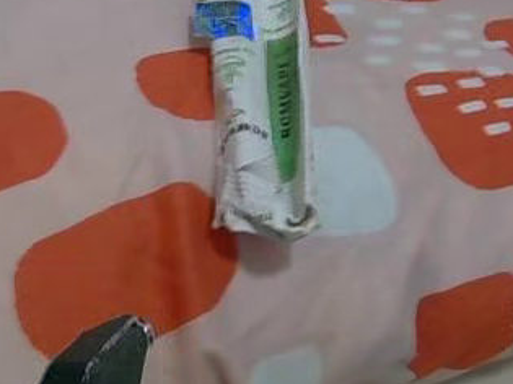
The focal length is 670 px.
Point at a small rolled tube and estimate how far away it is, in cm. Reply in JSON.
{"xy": [258, 104], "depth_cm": 24.9}
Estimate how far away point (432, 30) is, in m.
0.345
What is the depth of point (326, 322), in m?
0.244
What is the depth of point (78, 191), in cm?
21.9
